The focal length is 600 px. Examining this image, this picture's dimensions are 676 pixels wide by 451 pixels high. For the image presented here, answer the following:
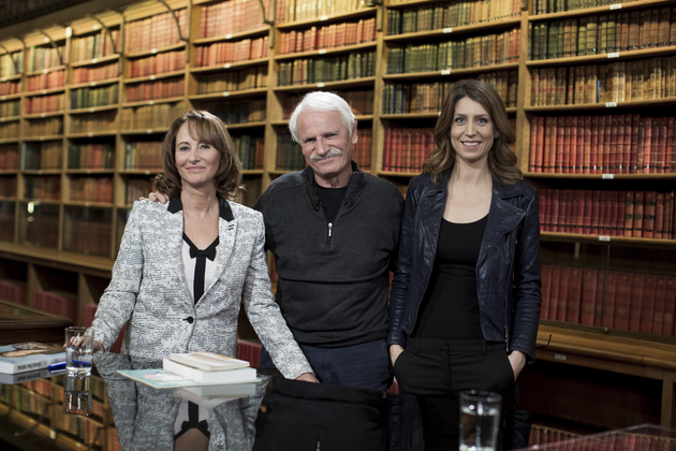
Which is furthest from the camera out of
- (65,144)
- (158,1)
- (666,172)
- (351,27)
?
(65,144)

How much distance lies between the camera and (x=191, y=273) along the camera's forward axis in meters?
1.80

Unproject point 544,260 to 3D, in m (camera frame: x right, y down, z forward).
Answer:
(1.09, 0.18, 3.18)

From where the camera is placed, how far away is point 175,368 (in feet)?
4.66

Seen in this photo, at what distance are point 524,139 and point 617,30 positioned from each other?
698 mm

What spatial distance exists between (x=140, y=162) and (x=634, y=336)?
4.28 m

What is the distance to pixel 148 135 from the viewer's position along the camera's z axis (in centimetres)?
561

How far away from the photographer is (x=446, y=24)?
364 cm

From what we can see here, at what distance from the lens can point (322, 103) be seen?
189 cm

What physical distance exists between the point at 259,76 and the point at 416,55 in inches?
54.1

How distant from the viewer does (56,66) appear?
6434 mm

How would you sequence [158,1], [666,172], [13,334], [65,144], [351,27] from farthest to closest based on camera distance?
[65,144] → [158,1] → [351,27] → [666,172] → [13,334]

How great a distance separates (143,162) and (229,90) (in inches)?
47.2

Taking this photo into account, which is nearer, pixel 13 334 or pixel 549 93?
pixel 13 334

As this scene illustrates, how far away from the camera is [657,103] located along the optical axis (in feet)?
9.71

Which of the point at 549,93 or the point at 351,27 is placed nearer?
the point at 549,93

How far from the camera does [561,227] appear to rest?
10.6ft

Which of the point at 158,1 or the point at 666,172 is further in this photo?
the point at 158,1

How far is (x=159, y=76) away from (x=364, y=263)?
4077mm

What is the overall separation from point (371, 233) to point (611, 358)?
154cm

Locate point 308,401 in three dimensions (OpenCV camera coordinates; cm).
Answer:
(-6, 38, 132)

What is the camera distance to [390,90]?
385 cm

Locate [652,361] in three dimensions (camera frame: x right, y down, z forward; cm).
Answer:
(137, 59, 263)
